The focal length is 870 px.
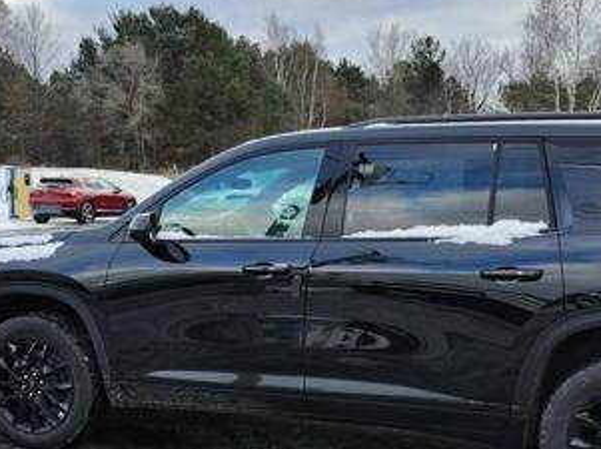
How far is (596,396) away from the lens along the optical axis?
3689mm

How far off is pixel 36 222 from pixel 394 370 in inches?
950

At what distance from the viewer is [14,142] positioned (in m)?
55.2

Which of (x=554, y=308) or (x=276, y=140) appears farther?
(x=276, y=140)

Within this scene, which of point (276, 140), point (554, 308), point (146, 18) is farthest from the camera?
point (146, 18)

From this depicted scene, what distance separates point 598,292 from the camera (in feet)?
12.0

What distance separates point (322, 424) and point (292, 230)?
3.10 ft

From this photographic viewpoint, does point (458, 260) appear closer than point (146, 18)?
Yes

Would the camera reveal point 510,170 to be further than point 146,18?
No

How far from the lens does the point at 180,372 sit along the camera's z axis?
4.31 m

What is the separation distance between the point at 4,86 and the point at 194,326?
182 ft

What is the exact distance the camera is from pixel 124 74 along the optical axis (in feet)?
184

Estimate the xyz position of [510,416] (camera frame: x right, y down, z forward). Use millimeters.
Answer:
(924, 847, 3796)

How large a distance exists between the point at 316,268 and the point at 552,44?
199 feet

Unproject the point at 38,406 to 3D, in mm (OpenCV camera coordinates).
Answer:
(-1437, 996, 4634)

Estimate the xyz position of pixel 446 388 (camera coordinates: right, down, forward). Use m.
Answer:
(0.65, 0.74, 3.86)

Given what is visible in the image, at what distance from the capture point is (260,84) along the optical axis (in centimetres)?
6410

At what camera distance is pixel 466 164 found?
4016 mm

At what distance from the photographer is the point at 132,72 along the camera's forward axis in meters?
55.9

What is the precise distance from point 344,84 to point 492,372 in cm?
7351

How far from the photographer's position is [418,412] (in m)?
3.89

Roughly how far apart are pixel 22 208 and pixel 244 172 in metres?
26.8

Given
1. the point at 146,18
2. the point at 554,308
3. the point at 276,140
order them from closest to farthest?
the point at 554,308
the point at 276,140
the point at 146,18
